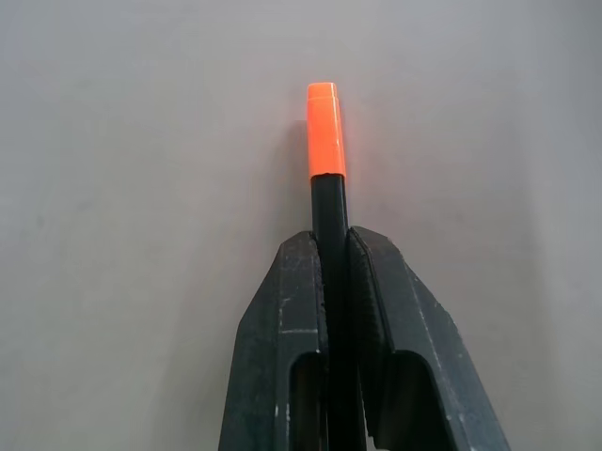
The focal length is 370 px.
> Work out how far the surface at (285, 303) is from the surface at (483, 189). Roughly is fine. Don't use digits.
Three inches
> is the orange-tipped pen at (322, 116) nearer to camera compared to the surface at (243, 329)
Write 1 for yes and 0 for no.
0
> Could you estimate how far the surface at (353, 265) is from the camera? Roughly is fine. Don't use digits.
Three inches
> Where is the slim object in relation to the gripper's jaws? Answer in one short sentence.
The slim object is between the two jaws of the gripper.
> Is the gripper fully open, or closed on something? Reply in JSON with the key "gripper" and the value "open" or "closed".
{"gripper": "closed"}
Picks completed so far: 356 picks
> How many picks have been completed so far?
356 picks
> Tell me the distance between the orange-tipped pen at (322, 116) and the surface at (287, 197). Roughly is fine. Don't use digits.
One inch
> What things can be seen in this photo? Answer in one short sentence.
A black stick-like object with an orange tip, two dark gripper jaws and a plain grey surface are in view.
